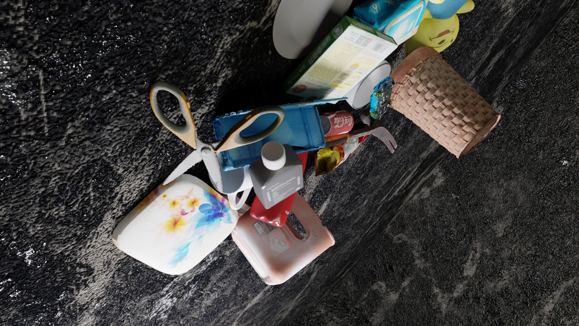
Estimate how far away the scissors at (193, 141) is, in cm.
60.3
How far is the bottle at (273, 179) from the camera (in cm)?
69.3
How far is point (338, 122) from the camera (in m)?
0.93
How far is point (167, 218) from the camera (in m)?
0.74
